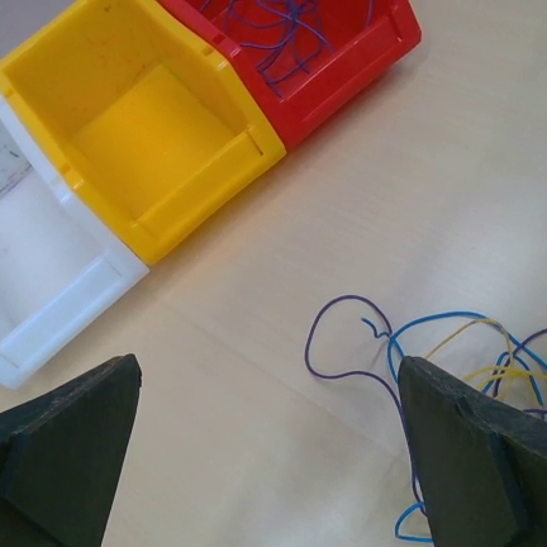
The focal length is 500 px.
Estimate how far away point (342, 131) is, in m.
0.35
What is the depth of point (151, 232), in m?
0.32
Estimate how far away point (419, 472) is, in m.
0.13
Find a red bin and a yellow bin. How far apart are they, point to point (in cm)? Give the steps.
Red bin: at (304, 56), depth ≈ 37.6 cm
Yellow bin: at (144, 117), depth ≈ 40.0 cm
Gap across the image ≈ 13.4 cm
Depth gap = 40.0 − 37.6 = 2.4 cm
Straight-line distance = √(gap across the image² + depth gap²) = √(13.4² + 2.4²) = 13.6 cm
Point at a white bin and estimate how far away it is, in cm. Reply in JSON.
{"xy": [6, 265], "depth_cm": 39.0}
